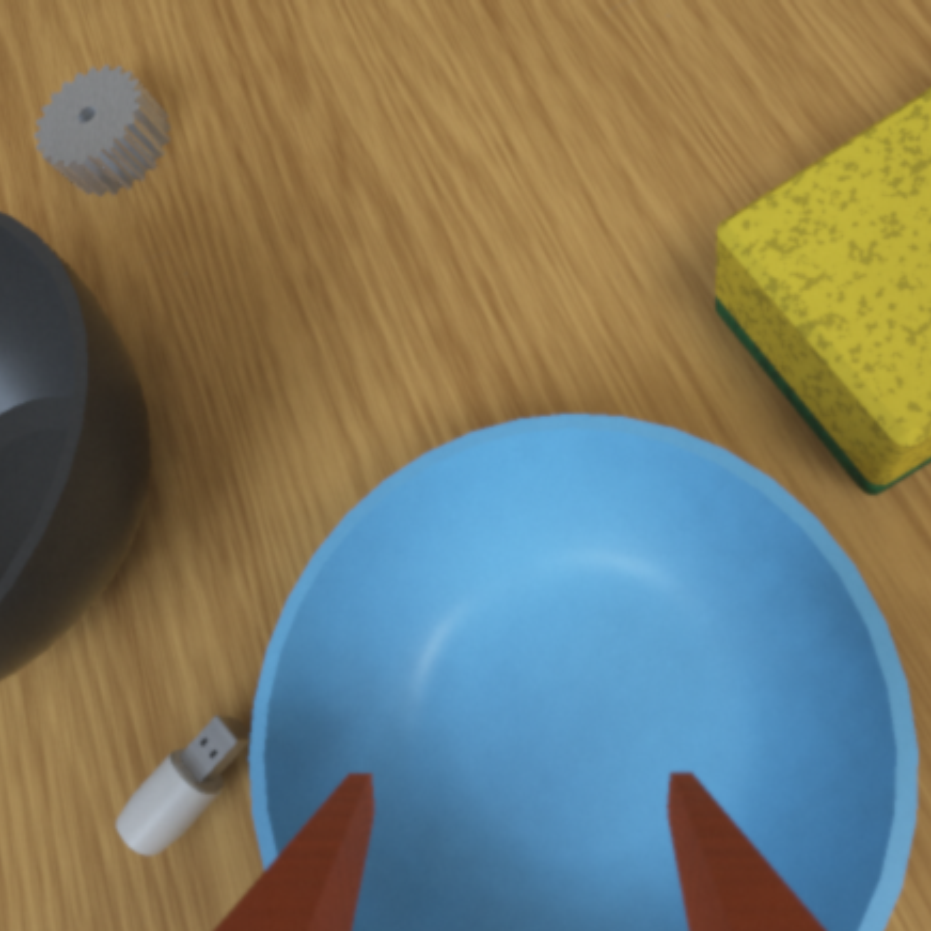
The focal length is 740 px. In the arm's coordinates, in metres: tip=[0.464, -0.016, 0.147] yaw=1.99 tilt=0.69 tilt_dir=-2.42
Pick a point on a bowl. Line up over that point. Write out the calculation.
Bowl: pixel (569, 714)
Going straight down, the gripper lands at: (579, 771)
Error right in the picture ≈ -0.003 m
Error up in the picture ≈ 0.011 m
Picture right, in the arm's axes = (cos(yaw), sin(yaw)) = (cos(1.99), sin(1.99)) = (-0.407, 0.913)
Picture up, in the arm's axes = (-sin(yaw), cos(yaw)) = (-0.913, -0.407)
Move = error right × picture right + error up × picture up = -0.003 × (-0.407, 0.913) + 0.011 × (-0.913, -0.407) = (-0.009, -0.007) m
Goal = tip + move = (0.464, -0.016) + (-0.009, -0.007) = (0.455, -0.023) m
Distance to move = √((-0.009)² + (-0.007)²) = 0.011 m
Lined up to begin with (within 0.02 m)? 0.011 < 0.02, so yes
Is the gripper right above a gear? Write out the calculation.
Gear: pixel (103, 131)
Going straight down, the gripper lands at: (579, 771)
Error right in the picture ≈ -0.138 m
Error up in the picture ≈ 0.177 m
Picture right, in the arm's axes = (cos(yaw), sin(yaw)) = (cos(1.99), sin(1.99)) = (-0.407, 0.913)
Picture up, in the arm's axes = (-sin(yaw), cos(yaw)) = (-0.913, -0.407)
Move = error right × picture right + error up × picture up = -0.138 × (-0.407, 0.913) + 0.177 × (-0.913, -0.407) = (-0.105, -0.198) m
Goal = tip + move = (0.464, -0.016) + (-0.105, -0.198) = (0.359, -0.214) m
Distance to move = √((-0.105)² + (-0.198)²) = 0.224 m
Lined up (within 0.02 m)? 0.224 ≥ 0.02, so no
